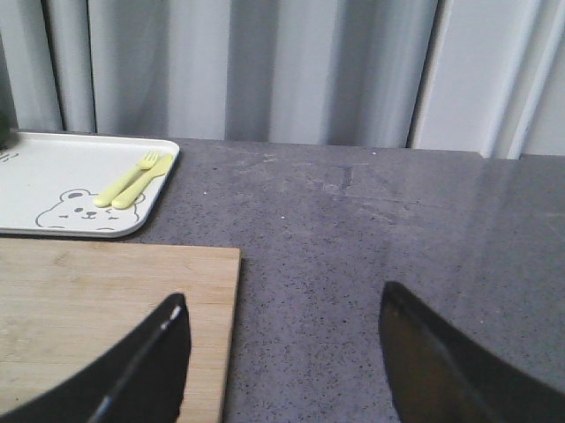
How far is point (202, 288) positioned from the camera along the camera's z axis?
402mm

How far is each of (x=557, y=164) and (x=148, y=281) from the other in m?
0.69

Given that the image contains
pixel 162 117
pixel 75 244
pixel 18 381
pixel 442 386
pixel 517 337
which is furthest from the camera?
pixel 162 117

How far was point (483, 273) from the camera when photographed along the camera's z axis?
47.1 cm

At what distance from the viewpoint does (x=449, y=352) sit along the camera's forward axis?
7.9cm

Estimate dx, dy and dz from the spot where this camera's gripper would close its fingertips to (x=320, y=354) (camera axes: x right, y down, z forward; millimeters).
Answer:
(31, 96, 247)

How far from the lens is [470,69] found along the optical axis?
2.263 feet

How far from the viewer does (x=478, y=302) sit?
0.43 meters

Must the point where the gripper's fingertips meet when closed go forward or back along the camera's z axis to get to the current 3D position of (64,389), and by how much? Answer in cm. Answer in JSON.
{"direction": "back", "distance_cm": 4.4}

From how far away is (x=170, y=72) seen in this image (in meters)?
0.74

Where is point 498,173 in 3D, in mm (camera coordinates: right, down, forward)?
(348, -45, 698)

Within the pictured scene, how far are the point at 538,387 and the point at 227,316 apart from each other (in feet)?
1.07

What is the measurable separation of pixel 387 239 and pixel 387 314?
42.6 cm

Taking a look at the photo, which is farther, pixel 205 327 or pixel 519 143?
pixel 519 143

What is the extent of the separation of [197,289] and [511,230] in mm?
400

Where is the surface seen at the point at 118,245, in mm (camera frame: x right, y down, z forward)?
(-166, 45, 450)

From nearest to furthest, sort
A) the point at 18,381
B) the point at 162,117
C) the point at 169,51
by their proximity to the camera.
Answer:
the point at 18,381 → the point at 169,51 → the point at 162,117

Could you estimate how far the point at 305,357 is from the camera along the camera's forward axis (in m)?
0.36

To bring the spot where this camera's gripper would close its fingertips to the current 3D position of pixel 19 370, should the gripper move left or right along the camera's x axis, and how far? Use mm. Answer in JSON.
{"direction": "left", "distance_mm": 191}

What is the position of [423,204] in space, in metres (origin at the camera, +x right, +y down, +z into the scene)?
(0.197, 0.005, 0.597)

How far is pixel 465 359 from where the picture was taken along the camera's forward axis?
0.250 feet

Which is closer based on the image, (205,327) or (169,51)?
(205,327)

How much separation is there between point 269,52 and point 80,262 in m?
0.45

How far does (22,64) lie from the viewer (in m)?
0.69

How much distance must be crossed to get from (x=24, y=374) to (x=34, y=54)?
21.52 inches

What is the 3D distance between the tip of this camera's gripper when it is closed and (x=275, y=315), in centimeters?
29.2

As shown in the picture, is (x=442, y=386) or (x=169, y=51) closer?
(x=442, y=386)
